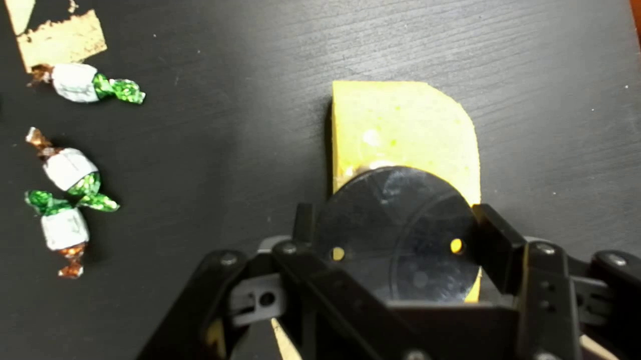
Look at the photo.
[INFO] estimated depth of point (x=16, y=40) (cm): 21.9
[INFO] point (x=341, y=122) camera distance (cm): 18.2
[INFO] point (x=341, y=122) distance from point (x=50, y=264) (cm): 20.0
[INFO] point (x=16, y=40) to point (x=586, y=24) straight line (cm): 34.9
